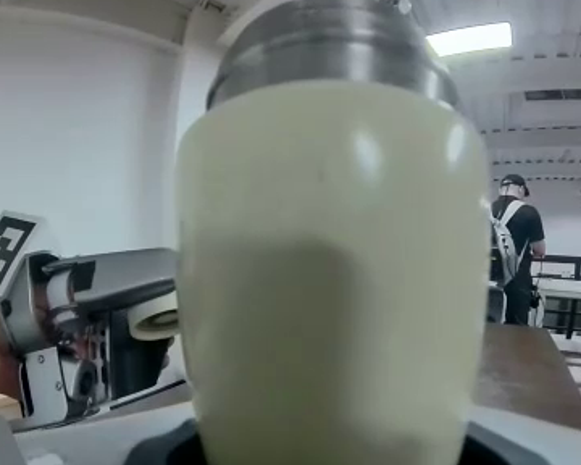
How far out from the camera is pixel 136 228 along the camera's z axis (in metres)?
1.541

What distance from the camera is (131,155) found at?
60.26 inches

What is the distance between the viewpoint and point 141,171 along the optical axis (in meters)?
1.576

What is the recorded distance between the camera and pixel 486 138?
11.029 feet

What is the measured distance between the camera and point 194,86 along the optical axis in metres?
1.599

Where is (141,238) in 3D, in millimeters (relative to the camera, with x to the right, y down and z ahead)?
(-991, 8, 1556)

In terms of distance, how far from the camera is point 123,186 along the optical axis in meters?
1.492

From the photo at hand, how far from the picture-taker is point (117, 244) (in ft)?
4.727

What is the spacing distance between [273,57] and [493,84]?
10.358 feet

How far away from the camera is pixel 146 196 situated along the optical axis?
159.7 cm

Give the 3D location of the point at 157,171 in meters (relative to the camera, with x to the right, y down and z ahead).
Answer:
(-0.917, -0.435, 1.655)

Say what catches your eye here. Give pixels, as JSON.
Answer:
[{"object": "cream steel-necked bottle", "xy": [330, 343]}]
